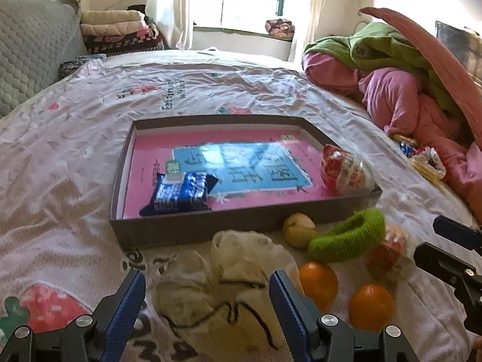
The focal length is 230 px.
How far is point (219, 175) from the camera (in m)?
0.277
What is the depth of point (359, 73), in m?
0.663
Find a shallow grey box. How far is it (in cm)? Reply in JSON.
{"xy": [243, 214], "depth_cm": 19.8}
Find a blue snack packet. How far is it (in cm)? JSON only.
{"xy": [181, 188], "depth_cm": 21.4}
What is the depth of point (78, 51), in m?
1.106
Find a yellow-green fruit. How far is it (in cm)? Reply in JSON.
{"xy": [299, 228], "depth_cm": 19.2}
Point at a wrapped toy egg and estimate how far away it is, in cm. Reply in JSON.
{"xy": [344, 174], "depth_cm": 22.8}
